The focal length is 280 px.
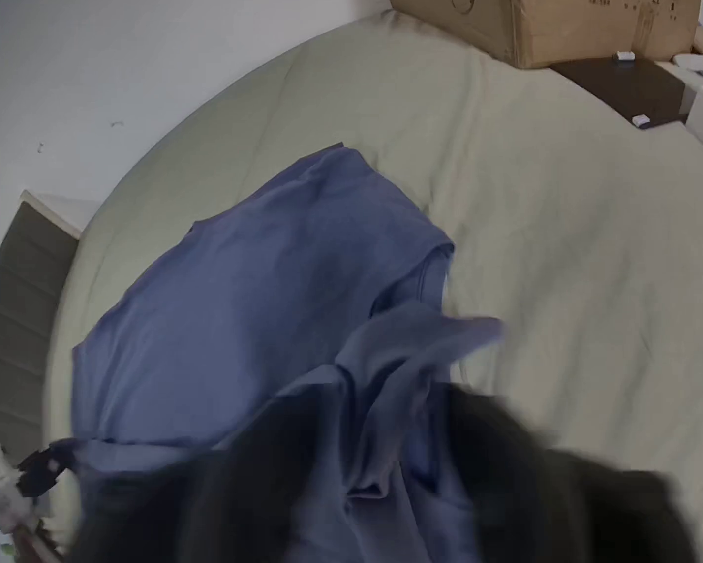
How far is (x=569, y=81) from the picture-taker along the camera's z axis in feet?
0.69

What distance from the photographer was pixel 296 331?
19.1 centimetres

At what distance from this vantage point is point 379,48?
1.286ft

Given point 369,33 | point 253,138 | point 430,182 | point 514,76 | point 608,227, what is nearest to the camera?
point 608,227

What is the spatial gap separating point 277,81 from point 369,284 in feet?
1.81

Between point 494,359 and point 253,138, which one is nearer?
point 494,359

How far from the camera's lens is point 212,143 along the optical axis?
1.475 feet

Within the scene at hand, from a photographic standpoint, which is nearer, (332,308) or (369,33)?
(332,308)

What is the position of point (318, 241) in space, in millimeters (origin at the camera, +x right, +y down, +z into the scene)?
(-26, -31, 215)

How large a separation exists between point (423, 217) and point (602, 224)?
0.462 feet

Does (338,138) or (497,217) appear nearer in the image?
(497,217)

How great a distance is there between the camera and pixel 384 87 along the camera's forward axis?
1.025 ft

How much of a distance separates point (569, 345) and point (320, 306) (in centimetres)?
16.6

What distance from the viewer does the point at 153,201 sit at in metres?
0.46

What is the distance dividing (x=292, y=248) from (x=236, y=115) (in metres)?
0.44

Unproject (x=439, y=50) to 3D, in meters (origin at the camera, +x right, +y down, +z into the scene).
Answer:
(0.129, -0.363, 0.324)

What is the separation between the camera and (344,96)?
0.34 m

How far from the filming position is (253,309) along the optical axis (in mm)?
212

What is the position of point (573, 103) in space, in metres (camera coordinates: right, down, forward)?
(0.240, -0.196, 0.197)

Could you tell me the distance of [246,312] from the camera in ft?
0.70

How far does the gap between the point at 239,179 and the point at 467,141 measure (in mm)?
279

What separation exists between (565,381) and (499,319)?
5.8 centimetres

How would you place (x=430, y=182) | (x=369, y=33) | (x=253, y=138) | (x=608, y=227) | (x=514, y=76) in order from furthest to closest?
1. (x=369, y=33)
2. (x=253, y=138)
3. (x=514, y=76)
4. (x=430, y=182)
5. (x=608, y=227)
